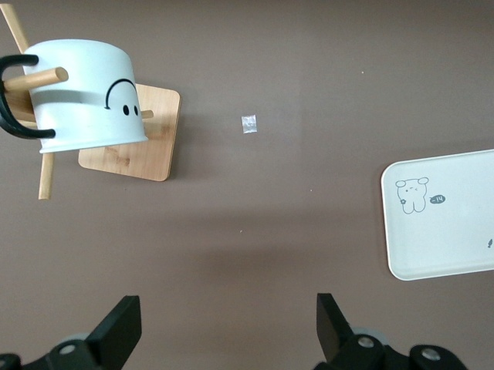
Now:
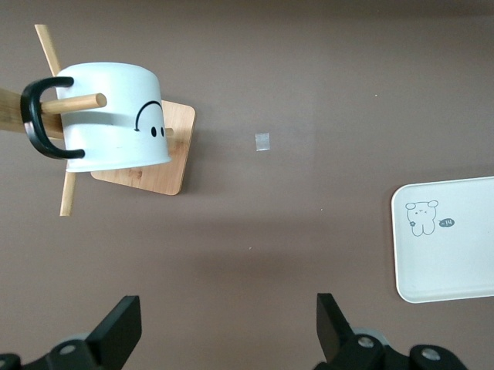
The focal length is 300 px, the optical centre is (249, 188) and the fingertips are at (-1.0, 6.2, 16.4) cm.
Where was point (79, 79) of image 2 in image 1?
[44, 56]
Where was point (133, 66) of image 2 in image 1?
[101, 43]
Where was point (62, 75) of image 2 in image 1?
[26, 53]
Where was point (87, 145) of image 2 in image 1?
[58, 124]
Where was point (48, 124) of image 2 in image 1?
[16, 105]
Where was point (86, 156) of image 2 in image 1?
[57, 136]
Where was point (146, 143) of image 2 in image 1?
[118, 121]
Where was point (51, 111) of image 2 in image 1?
[14, 89]
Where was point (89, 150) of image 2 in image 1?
[59, 130]
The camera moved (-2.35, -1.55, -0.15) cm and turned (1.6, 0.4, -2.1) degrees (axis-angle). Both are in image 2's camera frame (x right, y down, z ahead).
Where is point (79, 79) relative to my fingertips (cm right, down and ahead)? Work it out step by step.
Match in image 1: (44, 56)
Lens distortion: small
With the camera's turn undone = (44, 56) rotated by (-1.6, -0.4, 2.1) degrees = (48, 58)
Parallax in x = 48 - 79 = -31 px
Pixels from centre = 48 - 249 = -201 px
Depth = (focal length * move right - pixels from centre * move ahead) / parallax = (300 * (-2.35) - (-201) * (-0.15)) / (-31) = (-705 - 30.15) / (-31) = -735.15 / (-31) = 23.7 cm
Right of the camera: about -13.6 cm
Down from the camera: about -8.8 cm
From the fingertips = (right, down, depth) - fingertips = (-13.6, -8.8, 23.7) - (-1.0, 6.2, 16.4) = (-12.6, -15.0, 7.3) cm
Between the fingers? no
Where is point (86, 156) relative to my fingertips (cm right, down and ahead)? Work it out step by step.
Match in image 1: (57, 136)
Lens distortion: small
With the camera's turn undone = (57, 136) rotated by (-1.6, -0.4, 2.1) degrees = (57, 137)
Parallax in x = 57 - 86 = -29 px
Pixels from centre = 57 - 249 = -192 px
Depth = (focal length * move right - pixels from centre * move ahead) / parallax = (300 * (-2.35) - (-192) * (-0.15)) / (-29) = (-705 - 28.8) / (-29) = -733.8 / (-29) = 25.3 cm
Right of the camera = (x - centre x) * depth / focal length = (86 - 249) * 25.3 / 300 = -13.7 cm
Down from the camera = (y - centre y) * depth / focal length = (156 - 188) * 25.3 / 300 = -2.7 cm
From the fingertips = (right, down, depth) - fingertips = (-13.7, -2.7, 25.3) - (-1.0, 6.2, 16.4) = (-12.7, -8.9, 8.9) cm
Between the fingers? no
